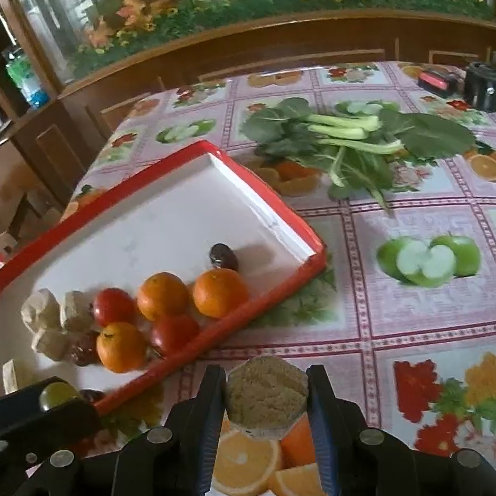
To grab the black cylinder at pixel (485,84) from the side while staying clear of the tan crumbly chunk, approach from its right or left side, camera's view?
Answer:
right
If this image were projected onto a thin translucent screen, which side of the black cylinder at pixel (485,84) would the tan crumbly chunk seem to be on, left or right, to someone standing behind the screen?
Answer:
right
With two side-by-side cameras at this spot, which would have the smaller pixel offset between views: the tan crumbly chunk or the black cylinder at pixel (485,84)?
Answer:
the black cylinder
